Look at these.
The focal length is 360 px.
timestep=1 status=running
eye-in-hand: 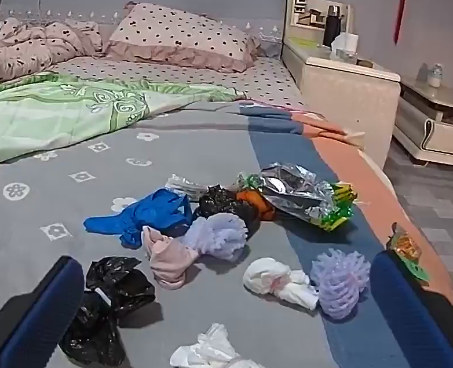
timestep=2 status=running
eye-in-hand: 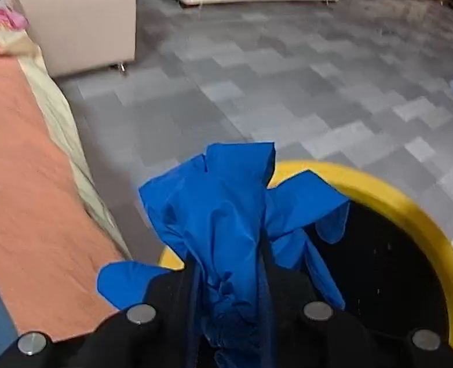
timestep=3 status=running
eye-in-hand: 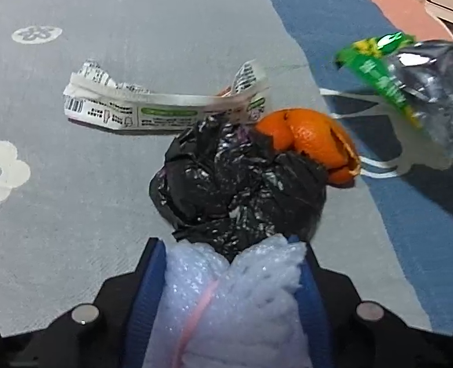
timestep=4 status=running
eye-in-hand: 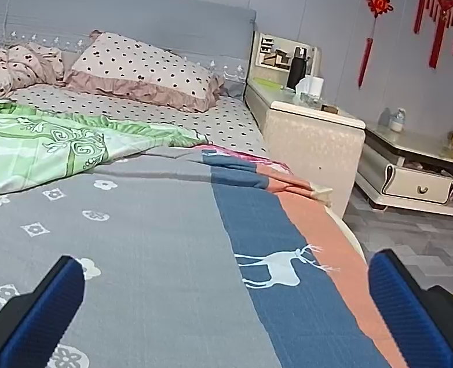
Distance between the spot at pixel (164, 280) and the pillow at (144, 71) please Approx. 57.7 inches
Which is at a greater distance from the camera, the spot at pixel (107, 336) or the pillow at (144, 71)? The pillow at (144, 71)
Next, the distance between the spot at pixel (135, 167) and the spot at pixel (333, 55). Approx. 83.7 inches
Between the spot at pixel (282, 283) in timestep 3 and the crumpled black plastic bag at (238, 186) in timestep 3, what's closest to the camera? The spot at pixel (282, 283) in timestep 3
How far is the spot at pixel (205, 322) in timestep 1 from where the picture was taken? Approx. 13.0 inches
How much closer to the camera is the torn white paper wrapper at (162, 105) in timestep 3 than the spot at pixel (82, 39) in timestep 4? 66.7 inches
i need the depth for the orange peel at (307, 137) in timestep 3 Approx. 7.4 inches
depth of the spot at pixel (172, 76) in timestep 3 Approx. 9.6 inches
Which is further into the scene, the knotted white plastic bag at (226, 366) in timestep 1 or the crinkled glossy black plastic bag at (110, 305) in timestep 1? The crinkled glossy black plastic bag
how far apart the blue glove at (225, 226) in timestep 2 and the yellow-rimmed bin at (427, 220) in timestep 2 Approx. 11.2 inches
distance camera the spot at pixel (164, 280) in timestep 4 Approx. 18.3 inches
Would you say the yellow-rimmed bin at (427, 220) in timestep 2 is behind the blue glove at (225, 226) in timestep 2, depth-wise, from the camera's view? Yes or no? Yes
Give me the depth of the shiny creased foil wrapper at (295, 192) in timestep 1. Approx. 18.6 inches
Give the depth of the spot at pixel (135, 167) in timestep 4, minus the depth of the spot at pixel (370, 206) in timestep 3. 23.4 inches
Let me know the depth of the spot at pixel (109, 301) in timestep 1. Approx. 12.2 inches
